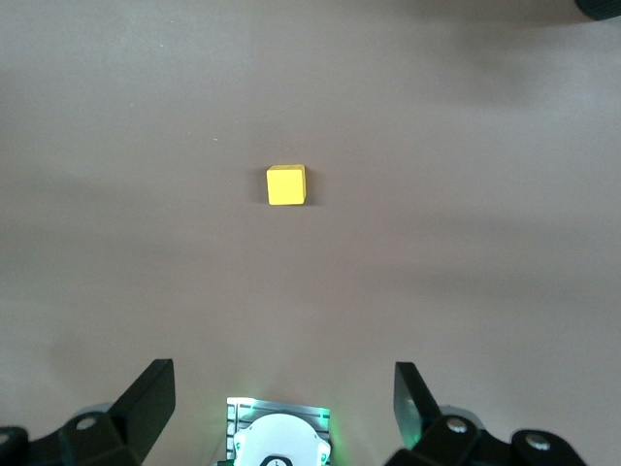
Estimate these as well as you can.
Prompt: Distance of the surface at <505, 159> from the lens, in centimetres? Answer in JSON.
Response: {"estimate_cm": 54.0}

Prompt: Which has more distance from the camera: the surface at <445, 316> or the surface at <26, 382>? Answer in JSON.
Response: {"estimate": "surface at <26, 382>"}

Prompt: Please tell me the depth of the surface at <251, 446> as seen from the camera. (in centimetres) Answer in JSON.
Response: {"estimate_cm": 66.0}

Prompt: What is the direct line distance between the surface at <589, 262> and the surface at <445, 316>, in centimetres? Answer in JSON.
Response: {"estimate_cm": 23.3}

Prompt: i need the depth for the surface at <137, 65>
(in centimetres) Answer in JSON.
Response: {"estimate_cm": 53.2}

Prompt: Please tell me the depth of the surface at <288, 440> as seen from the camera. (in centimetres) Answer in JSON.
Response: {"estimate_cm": 65.8}

